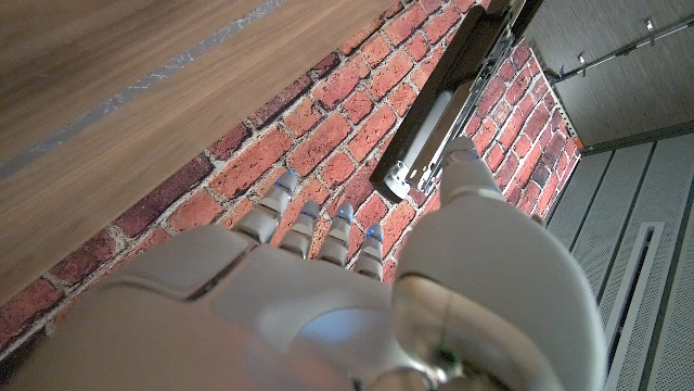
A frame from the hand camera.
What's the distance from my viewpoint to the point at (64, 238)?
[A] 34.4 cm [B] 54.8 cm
[A] 34.4 cm
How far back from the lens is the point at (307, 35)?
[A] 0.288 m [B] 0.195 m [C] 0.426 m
[C] 0.426 m
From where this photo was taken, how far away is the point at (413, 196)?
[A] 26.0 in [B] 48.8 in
[A] 26.0 in
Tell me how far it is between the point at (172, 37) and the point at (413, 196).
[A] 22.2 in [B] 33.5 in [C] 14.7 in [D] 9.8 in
[A] 22.2 in
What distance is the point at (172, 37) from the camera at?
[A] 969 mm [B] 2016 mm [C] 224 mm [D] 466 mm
[C] 224 mm
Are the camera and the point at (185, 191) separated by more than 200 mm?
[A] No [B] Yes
[B] Yes
